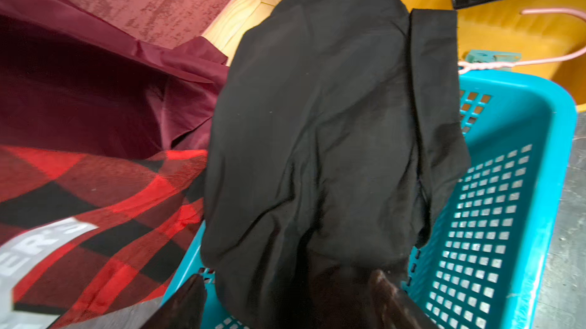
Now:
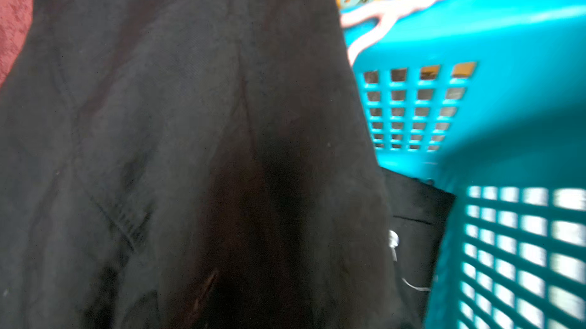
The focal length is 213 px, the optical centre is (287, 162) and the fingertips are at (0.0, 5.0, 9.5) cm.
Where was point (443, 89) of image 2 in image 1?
[474, 106]
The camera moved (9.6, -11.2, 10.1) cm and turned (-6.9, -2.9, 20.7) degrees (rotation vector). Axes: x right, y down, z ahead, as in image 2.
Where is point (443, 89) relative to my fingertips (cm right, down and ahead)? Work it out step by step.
Same point in image 1: (474, 106)
Lens distortion: small
Without the rotation = (474, 106) rotated by (6.9, 2.9, -20.7) degrees = (465, 2)
Parallax in y = 2 − 89 = -87 px
Pixels from centre = 2 − 162 = -160 px
Depth = (focal length × move down − pixels from centre × move ahead) / parallax = (213 × (-11.2) − (-160) × 10.1) / (-87) = (-2385.6 − (-1616)) / (-87) = -769.6 / (-87) = 8.8 cm
Right of the camera = (x − centre x) × depth / focal length = (443 − 287) × 8.8 / 213 = 6.4 cm
Down from the camera = (y − centre y) × depth / focal length = (89 − 162) × 8.8 / 213 = -3.0 cm
Offset = (right, down, depth) − fingertips = (6.4, -3.0, 8.8) − (0.0, 5.0, 9.5) = (6.4, -8.0, -0.7) cm
Between the fingers? no
